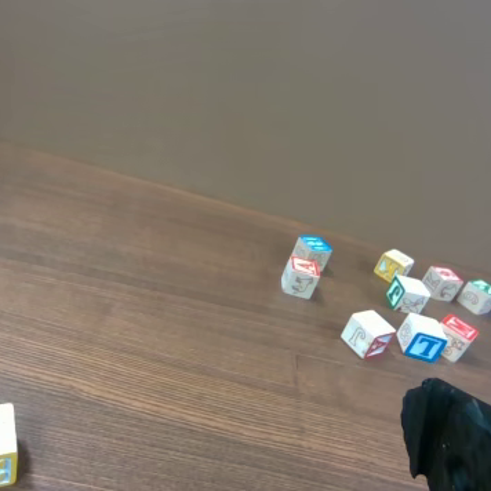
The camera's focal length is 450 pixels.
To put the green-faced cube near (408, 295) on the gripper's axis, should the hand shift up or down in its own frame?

Down

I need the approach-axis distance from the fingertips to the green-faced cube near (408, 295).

33.3 centimeters

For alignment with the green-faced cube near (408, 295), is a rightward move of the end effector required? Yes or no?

Yes

